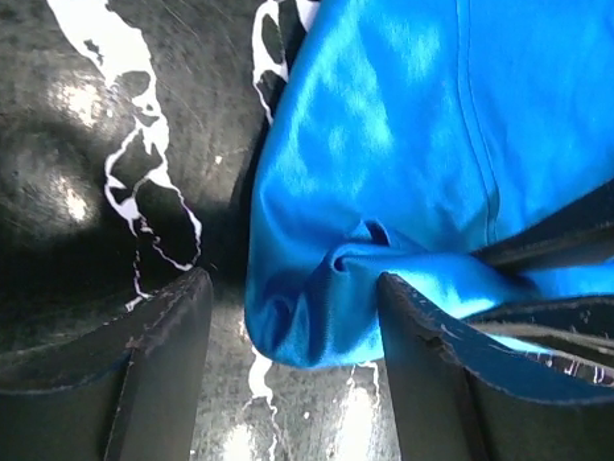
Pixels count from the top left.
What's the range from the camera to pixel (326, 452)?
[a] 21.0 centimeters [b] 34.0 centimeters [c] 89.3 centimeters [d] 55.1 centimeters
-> [a]
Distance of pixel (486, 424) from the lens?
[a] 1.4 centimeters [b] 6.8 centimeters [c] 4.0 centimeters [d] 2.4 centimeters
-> [b]
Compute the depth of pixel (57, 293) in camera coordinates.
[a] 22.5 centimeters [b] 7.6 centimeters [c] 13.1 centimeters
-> [c]
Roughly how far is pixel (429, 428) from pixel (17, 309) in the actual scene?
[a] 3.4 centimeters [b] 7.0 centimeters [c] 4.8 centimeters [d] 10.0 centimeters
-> [d]
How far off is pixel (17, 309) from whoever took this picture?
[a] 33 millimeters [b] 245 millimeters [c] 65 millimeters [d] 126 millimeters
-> [d]
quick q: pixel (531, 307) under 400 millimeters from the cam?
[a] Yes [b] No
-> [a]
